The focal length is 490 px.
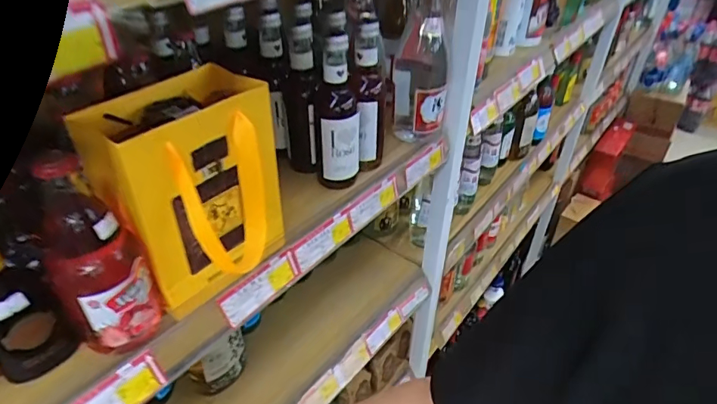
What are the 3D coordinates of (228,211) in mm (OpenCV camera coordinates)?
(-118, 9, 444)

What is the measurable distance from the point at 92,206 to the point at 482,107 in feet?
1.998

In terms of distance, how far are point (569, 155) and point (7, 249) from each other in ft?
6.094

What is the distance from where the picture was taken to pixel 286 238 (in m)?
0.523

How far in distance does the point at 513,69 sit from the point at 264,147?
2.578ft

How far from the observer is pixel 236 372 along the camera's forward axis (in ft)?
2.347

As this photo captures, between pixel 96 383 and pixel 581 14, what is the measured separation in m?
1.405

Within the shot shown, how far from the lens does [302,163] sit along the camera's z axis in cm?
63.7

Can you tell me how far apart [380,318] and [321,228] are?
0.330 meters

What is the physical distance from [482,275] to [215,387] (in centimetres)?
80.6

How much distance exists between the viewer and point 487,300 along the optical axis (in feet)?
5.525

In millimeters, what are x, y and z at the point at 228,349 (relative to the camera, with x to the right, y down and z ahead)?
(-183, 206, 688)

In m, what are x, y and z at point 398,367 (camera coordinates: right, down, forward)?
(0.087, 0.354, 1.054)

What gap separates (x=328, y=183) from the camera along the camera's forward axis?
0.603m

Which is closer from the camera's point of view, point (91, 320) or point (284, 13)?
point (91, 320)

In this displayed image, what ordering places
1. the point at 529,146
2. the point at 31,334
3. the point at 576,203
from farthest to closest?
the point at 576,203, the point at 529,146, the point at 31,334

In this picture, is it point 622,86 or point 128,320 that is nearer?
point 128,320

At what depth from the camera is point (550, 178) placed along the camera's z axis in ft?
5.806

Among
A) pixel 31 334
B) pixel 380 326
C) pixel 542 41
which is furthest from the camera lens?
pixel 542 41

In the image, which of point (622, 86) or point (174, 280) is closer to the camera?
point (174, 280)

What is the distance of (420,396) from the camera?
44.1cm

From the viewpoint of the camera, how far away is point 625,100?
254.7 centimetres

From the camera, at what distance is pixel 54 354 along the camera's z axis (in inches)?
15.65
